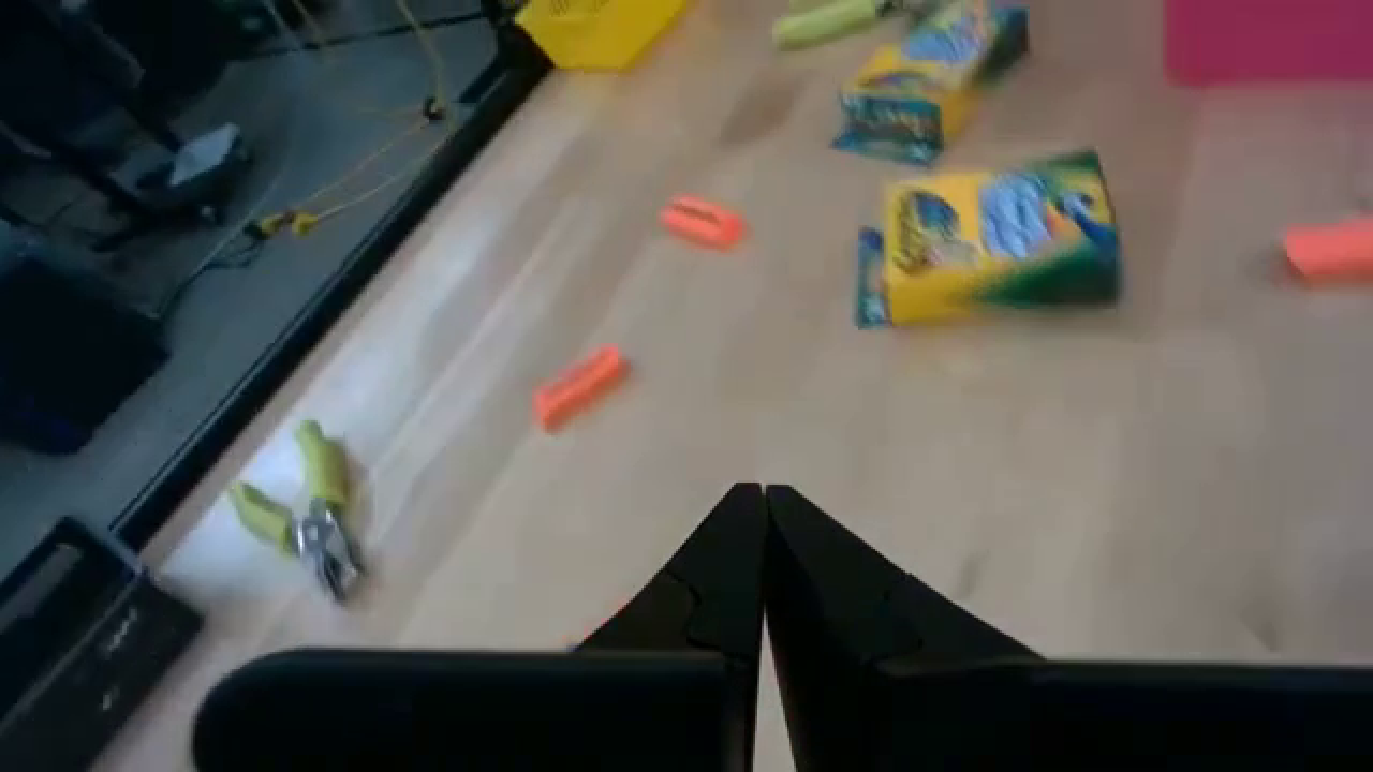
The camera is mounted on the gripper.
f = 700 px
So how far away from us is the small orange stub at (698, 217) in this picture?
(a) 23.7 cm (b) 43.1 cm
(b)
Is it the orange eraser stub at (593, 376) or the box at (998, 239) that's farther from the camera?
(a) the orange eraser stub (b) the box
(a)
